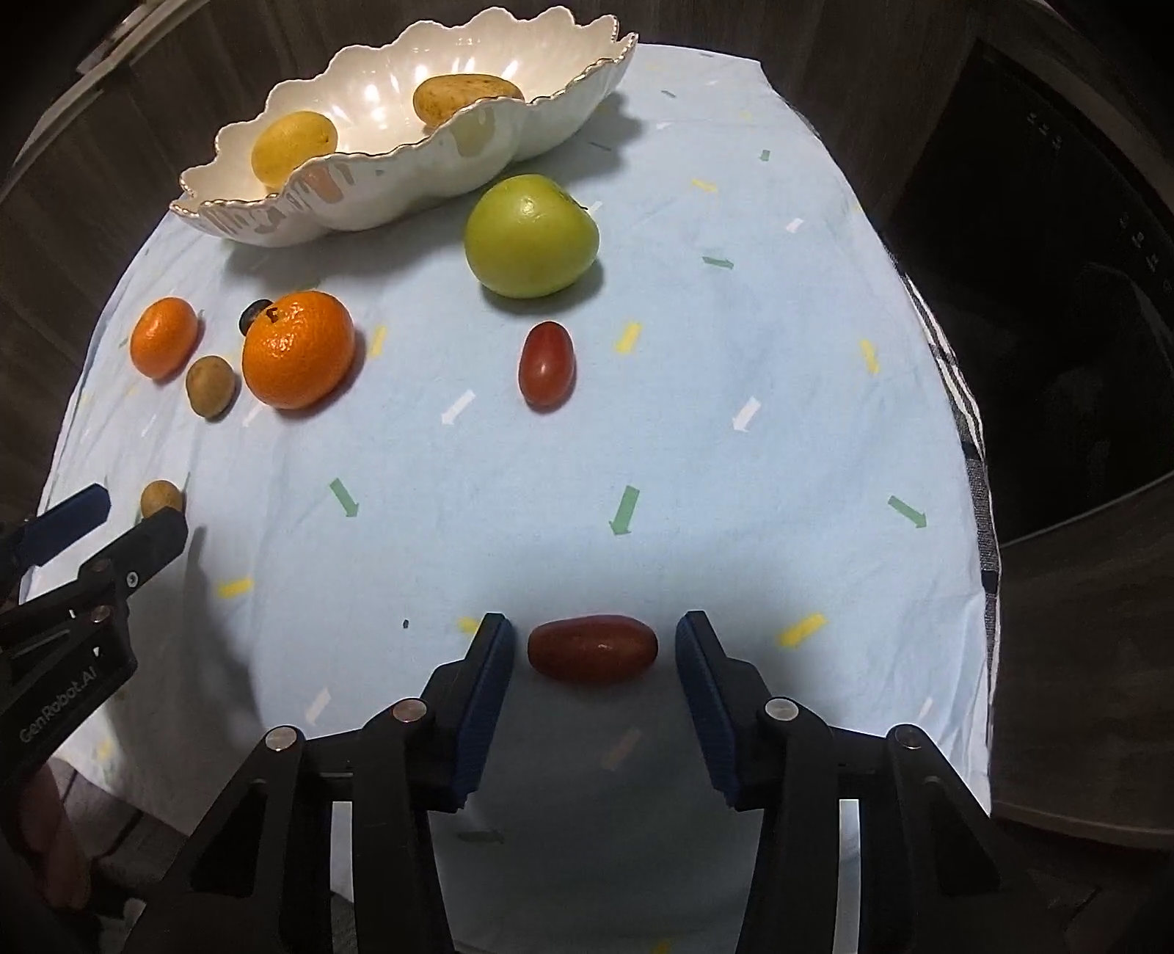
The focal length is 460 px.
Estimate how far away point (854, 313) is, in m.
0.153
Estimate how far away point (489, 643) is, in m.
0.103
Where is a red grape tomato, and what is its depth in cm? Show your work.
Position in the image: (593, 649)
Edges: (527, 653), (658, 648)
Span in pixels = √((658 − 527)² + (653 − 648)²) = 131 px
True span ≈ 3.4 cm
Distance = focal length × true span ÷ span in pixels = 460 × 3.4 ÷ 131 = 11.9 cm
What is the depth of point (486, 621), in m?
0.115
